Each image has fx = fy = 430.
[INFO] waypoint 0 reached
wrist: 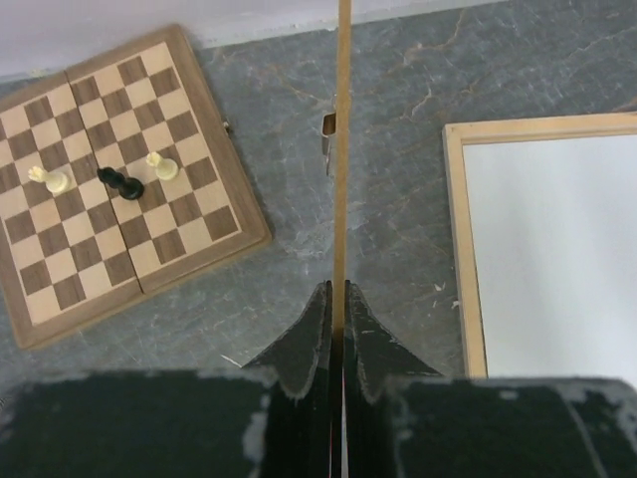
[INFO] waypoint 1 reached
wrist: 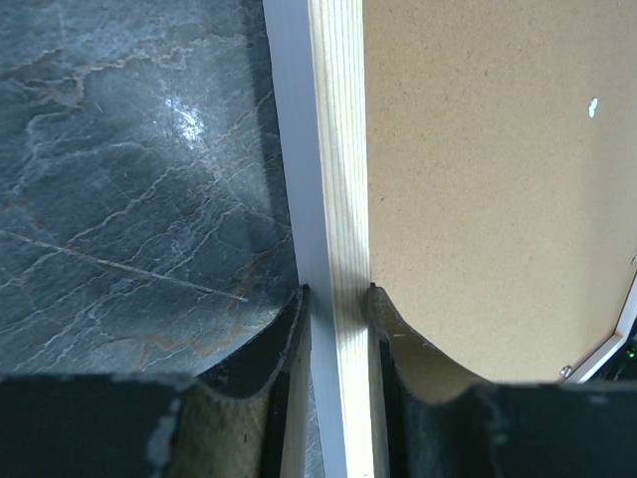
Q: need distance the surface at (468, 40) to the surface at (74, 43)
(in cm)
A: ~11.9 centimeters
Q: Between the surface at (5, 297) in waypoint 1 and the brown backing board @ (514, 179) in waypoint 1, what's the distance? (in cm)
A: ~19.1 centimeters
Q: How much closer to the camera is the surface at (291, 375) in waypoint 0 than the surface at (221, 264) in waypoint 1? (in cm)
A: 5.3 centimeters
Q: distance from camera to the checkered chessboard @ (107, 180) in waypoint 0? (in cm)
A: ~43.8 centimeters
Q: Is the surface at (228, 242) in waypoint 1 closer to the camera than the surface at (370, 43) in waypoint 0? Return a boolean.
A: true
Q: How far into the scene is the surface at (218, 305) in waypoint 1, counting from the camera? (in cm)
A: ~13.4 centimeters
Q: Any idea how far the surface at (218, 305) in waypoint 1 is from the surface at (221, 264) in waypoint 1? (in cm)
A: ~1.4 centimeters
